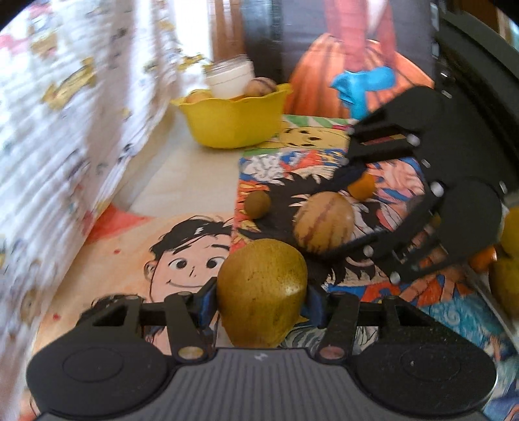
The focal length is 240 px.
Operator: In standard image coordinates, where y grows downward, which of the green-yellow pear located at [263, 293] or the small brown fruit located at [257, 204] has the larger y value?
Robot: The green-yellow pear
Operator: Under the rule 'ignore the small brown fruit located at [257, 204] unless it is the farther of it and the green-yellow pear located at [263, 293] from the lens', is the small brown fruit located at [257, 204] ignored?
Robot: No
